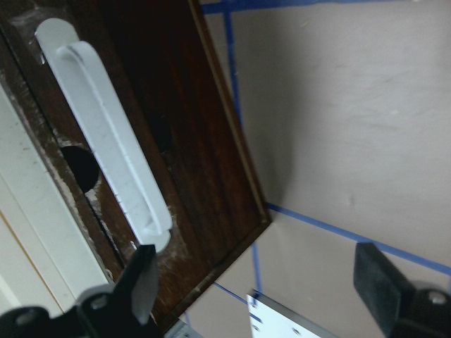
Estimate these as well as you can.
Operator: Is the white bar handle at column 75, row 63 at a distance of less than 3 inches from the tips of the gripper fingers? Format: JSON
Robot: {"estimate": false}
